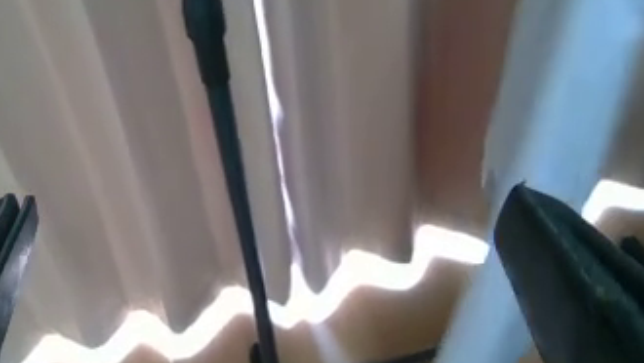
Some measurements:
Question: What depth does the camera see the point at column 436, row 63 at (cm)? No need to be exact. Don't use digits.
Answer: one hundred centimetres

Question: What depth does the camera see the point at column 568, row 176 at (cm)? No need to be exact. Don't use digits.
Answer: fifty-three centimetres

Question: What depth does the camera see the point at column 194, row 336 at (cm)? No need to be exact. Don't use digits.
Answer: one hundred twenty-one centimetres

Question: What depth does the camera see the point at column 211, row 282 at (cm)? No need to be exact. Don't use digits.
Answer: one hundred twenty-one centimetres

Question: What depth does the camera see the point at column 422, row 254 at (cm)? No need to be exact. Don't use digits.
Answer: one hundred twenty-nine centimetres

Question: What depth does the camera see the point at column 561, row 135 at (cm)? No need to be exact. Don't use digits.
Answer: forty-nine centimetres

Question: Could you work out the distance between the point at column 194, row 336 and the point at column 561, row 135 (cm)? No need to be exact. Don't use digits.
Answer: ninety centimetres

